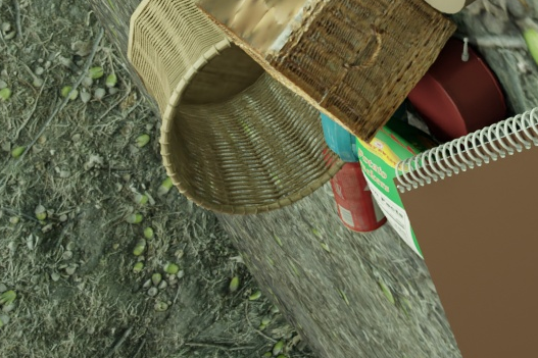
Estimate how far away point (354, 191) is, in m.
1.085
